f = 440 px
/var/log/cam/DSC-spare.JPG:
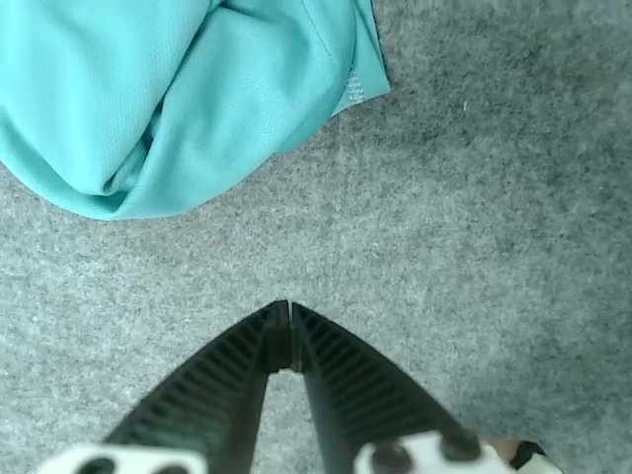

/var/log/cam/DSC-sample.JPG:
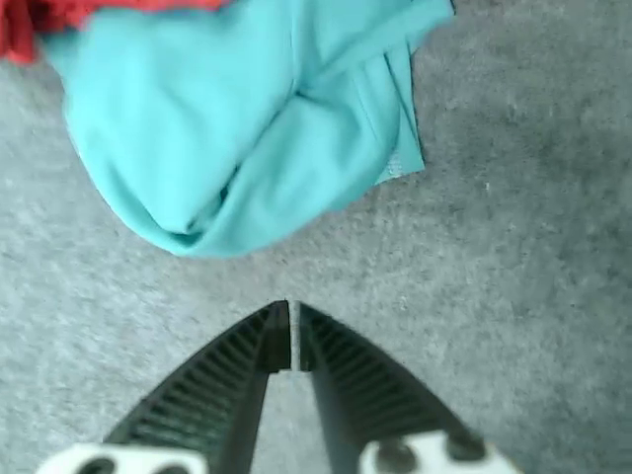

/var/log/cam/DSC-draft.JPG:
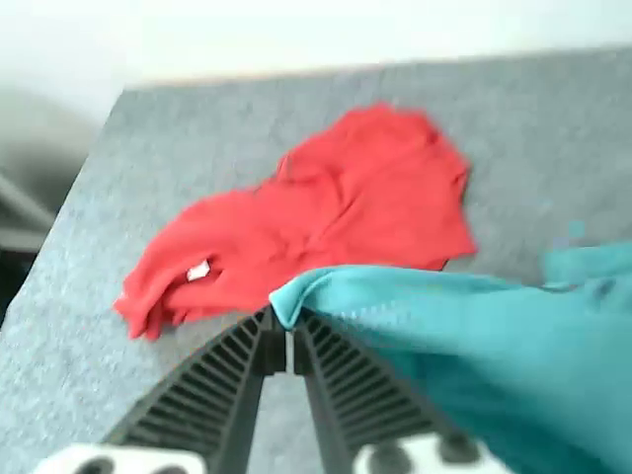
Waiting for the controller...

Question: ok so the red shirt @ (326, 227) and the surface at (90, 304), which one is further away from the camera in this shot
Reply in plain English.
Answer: It would be the surface at (90, 304).

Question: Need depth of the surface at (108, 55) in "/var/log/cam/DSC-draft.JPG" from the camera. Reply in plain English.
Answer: Close to 0.573 metres.

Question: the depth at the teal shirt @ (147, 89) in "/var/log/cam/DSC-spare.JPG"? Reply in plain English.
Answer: It's about 0.157 metres away.

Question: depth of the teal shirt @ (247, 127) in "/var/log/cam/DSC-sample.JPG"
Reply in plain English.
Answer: 0.195 metres, roughly.

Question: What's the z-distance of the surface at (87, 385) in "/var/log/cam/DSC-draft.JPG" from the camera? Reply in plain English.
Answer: Maybe 0.400 metres.

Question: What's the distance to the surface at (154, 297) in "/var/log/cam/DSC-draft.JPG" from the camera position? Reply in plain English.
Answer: It's roughly 0.362 metres from the lens.

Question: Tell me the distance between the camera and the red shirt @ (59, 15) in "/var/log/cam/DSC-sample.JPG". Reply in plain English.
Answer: 0.218 metres or so.

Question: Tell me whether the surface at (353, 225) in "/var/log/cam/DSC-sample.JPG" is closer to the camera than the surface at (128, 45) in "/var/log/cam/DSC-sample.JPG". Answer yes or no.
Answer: no

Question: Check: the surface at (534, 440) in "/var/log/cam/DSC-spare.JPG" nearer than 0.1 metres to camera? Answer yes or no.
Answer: no

